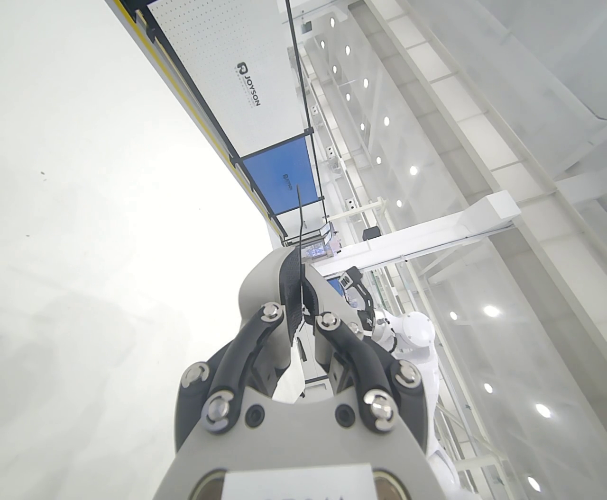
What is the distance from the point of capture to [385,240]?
10.255 feet

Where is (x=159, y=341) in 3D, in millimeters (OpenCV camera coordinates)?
(-129, 75, 200)

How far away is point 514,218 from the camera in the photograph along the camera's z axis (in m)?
2.46

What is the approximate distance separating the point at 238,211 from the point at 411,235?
3050 millimetres

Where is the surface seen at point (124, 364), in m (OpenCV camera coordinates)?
(-0.132, 0.079, 0.162)

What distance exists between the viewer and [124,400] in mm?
152

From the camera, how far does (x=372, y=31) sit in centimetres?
411.2

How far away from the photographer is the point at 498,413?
3.29 meters

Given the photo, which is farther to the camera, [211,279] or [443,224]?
[443,224]

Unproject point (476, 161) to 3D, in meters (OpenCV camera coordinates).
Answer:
(2.369, -1.331, 2.819)

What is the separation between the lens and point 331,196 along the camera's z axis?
5.33 meters

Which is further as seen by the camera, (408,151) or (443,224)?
(408,151)

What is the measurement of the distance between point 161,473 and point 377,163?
5.77 m

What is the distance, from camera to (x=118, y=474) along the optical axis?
0.429 feet

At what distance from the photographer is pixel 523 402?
2830mm

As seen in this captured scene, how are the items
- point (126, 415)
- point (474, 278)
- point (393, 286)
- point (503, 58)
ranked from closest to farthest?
point (126, 415), point (503, 58), point (474, 278), point (393, 286)

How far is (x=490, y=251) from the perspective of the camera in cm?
305.2

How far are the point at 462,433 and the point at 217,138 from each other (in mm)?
6258

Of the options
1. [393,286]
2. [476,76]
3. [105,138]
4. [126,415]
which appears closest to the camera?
[126,415]

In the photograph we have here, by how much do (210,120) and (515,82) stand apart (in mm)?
3413

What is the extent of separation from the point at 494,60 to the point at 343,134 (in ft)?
10.93

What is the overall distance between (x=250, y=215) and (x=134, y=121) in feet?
1.25

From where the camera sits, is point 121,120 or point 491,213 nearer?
point 121,120
